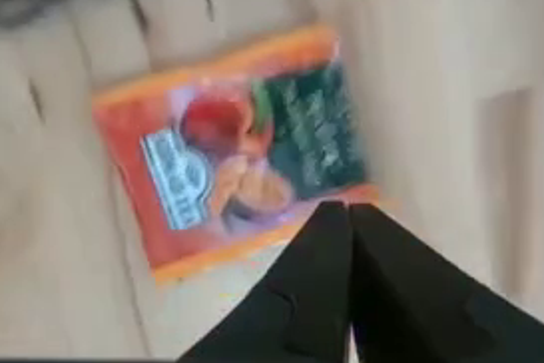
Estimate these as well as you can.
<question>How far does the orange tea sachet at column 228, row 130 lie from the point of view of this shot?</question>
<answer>I'd say 198 mm.</answer>
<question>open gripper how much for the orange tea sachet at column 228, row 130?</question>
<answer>Somewhere near 72 mm.</answer>
